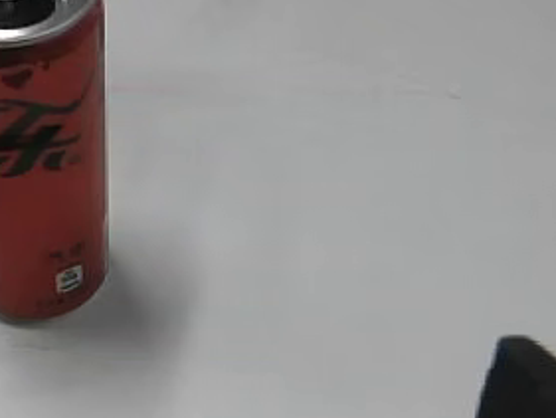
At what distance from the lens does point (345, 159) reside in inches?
17.00

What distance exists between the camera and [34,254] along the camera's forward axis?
12.74 inches

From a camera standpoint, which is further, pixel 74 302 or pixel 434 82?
pixel 434 82

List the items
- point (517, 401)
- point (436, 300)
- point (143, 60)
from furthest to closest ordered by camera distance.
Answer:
point (143, 60) → point (436, 300) → point (517, 401)

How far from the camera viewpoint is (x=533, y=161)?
44.5 centimetres

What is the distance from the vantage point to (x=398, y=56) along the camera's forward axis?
48.0 centimetres

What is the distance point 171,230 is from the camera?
395 mm

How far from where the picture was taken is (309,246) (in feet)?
1.307

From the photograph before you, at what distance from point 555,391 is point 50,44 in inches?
7.47

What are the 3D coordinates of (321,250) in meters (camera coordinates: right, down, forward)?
(0.018, 0.017, 0.399)

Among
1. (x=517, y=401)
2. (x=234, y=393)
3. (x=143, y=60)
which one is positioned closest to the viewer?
(x=517, y=401)

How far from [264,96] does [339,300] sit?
4.52 inches

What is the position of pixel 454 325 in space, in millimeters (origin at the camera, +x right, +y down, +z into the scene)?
(69, 46, 383)

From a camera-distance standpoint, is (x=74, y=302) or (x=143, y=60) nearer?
(x=74, y=302)

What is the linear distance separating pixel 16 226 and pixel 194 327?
88 millimetres

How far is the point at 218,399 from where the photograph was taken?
1.149ft

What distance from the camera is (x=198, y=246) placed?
39.2 cm

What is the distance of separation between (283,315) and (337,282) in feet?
0.091

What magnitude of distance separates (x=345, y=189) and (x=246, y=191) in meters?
0.043

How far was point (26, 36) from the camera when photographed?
0.839 feet

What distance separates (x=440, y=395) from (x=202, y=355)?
0.090m

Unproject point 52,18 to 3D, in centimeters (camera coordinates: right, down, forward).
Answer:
(-6.1, -5.1, 26.1)

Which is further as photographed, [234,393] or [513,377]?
[234,393]
